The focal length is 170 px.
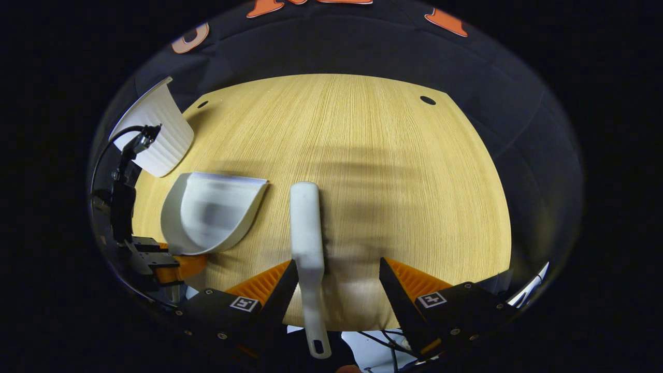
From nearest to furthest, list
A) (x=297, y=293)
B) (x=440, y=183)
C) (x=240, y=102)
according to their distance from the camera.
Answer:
1. (x=297, y=293)
2. (x=440, y=183)
3. (x=240, y=102)

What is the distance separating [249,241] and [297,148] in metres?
0.185

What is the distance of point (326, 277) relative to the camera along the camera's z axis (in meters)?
0.180

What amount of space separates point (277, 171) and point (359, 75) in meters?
0.478

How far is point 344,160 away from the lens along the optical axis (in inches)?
10.12

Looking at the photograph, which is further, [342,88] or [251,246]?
[342,88]

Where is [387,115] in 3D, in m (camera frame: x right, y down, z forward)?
(0.121, -0.186, 0.313)

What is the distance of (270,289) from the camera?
0.090 meters

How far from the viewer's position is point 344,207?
0.223 metres

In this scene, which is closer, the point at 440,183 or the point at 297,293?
the point at 297,293

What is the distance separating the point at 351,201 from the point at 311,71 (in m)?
0.539

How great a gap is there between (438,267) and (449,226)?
0.237 feet

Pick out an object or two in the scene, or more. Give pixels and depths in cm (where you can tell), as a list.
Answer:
- bin (171, 135)
- broom (306, 243): 16.6 cm
- dustpan (212, 217): 21.5 cm

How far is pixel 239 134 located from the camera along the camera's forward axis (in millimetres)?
295

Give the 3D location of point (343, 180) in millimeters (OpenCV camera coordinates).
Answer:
(16, -18, 242)

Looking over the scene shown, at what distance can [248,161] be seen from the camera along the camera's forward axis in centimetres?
26.1

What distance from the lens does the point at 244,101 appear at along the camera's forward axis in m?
0.369

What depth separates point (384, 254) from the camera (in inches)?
7.54
